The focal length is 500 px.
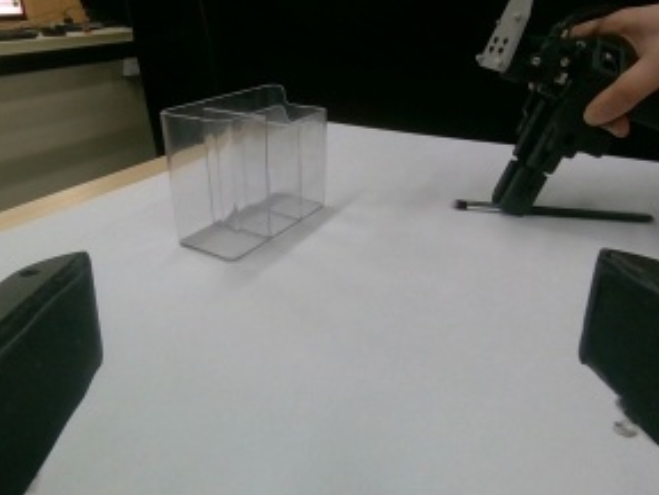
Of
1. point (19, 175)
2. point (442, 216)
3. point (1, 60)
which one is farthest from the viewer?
point (19, 175)

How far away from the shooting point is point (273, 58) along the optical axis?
1019 mm

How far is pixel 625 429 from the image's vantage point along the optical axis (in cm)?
22.3

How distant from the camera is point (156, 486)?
18.8cm

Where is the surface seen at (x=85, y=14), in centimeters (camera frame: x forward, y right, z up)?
(181.3, -94.4, 90.0)

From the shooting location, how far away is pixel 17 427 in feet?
0.206

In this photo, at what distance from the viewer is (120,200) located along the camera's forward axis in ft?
1.431

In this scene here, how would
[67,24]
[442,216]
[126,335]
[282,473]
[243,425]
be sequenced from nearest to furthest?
[282,473]
[243,425]
[126,335]
[442,216]
[67,24]

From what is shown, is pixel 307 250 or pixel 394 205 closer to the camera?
pixel 307 250

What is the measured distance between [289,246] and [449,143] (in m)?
0.331

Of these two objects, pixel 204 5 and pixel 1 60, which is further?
pixel 1 60

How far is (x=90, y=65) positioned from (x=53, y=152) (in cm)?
32.7

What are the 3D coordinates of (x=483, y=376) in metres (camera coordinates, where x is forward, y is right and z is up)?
(0.250, 0.075, -0.063)

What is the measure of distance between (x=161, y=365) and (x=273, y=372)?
5.8cm

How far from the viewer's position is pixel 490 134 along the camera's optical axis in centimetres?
78.9

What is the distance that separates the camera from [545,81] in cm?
36.8

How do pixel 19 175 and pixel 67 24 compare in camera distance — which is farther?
pixel 67 24

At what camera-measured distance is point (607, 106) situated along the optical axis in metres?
0.349

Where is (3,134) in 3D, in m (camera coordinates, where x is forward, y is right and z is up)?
(1.400, -0.983, 0.341)

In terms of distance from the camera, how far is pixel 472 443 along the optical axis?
0.701 ft

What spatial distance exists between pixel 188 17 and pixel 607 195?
1.043m

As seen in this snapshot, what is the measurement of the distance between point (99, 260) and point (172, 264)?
0.054 m

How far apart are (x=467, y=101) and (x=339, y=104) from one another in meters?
0.254
